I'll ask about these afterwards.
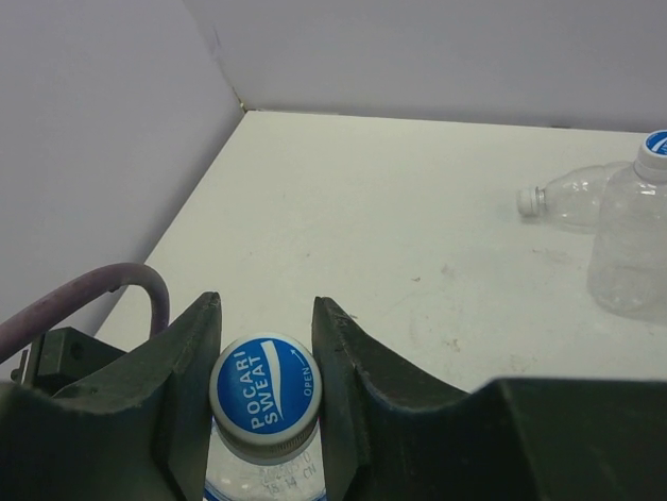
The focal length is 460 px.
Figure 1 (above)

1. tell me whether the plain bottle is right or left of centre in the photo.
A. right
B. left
A.
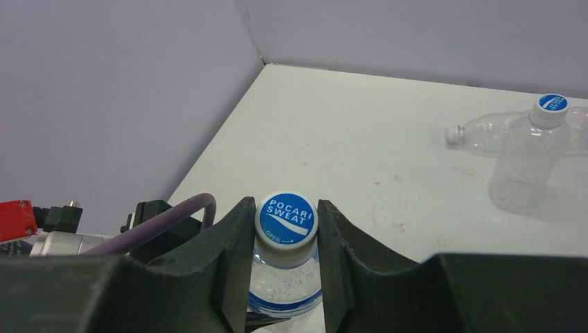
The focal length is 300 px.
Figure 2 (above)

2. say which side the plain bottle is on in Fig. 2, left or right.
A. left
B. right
B.
